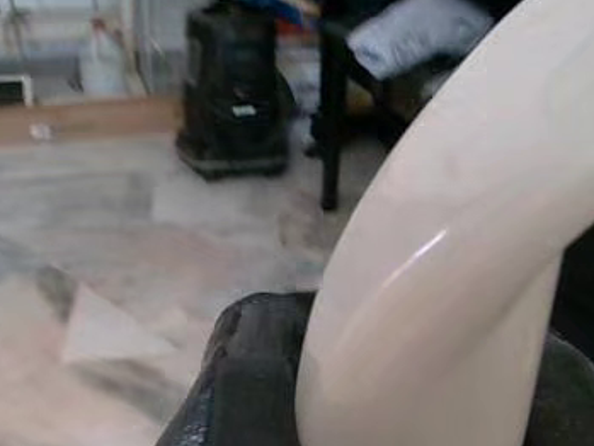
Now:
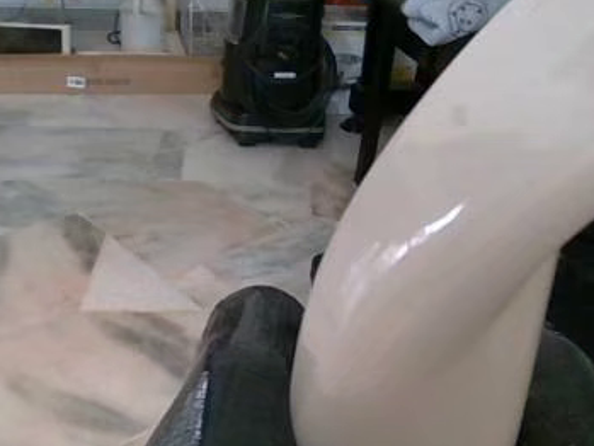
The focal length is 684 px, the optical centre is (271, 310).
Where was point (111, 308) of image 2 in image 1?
[90, 358]
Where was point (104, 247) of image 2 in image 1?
[79, 296]
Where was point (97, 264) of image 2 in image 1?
[73, 314]
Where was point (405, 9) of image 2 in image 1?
[351, 43]
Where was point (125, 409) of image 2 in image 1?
out of view
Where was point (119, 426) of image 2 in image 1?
out of view
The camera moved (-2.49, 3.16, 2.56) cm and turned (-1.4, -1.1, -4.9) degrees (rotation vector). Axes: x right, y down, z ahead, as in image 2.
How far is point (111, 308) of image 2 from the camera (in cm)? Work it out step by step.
In image 1: (90, 358)
Lens distortion: small
With the camera's turn undone = (90, 358) rotated by (1.4, 1.1, 4.9) degrees = (101, 326)
Parallax in y = 326 - 308 = 18 px
Pixels from centre = 326 - 310 = 16 px
Depth = (focal length * move down - pixels from centre * move ahead) / parallax = (684 * 3.16 - 16 * 2.56) / 18 = (2161.44 - 40.96) / 18 = 2120.48 / 18 = 117.8 cm
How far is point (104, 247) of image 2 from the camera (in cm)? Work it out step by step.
In image 1: (79, 296)
Lens distortion: small
With the camera's turn undone = (79, 296) rotated by (1.4, 1.1, 4.9) degrees = (95, 264)
Parallax in y = 264 - 247 = 17 px
Pixels from centre = 264 - 310 = -46 px
Depth = (focal length * move down - pixels from centre * move ahead) / parallax = (684 * 3.16 - (-46) * 2.56) / 17 = (2161.44 - (-117.76)) / 17 = 2279.2 / 17 = 134.1 cm
